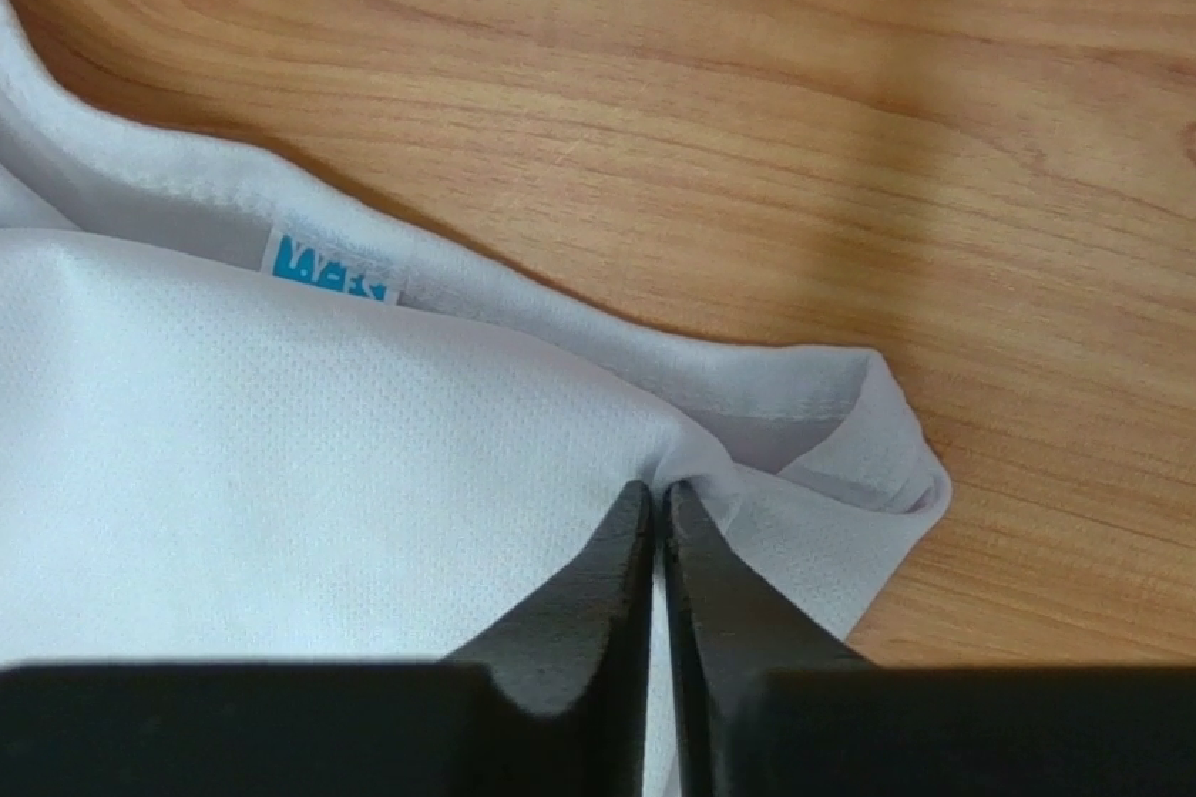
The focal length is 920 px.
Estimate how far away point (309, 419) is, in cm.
14.9
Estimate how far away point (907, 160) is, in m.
0.134
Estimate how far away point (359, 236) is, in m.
0.152
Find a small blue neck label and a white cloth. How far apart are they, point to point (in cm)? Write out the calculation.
Small blue neck label: pixel (295, 259), depth ≈ 15.5 cm
White cloth: pixel (137, 454), depth ≈ 15.9 cm
Difference across the image ≈ 4.4 cm
Depth difference = 15.9 - 15.5 = 0.4 cm
Distance = √(difference across the image² + depth difference²) = √(4.4² + 0.4²) = 4.4 cm
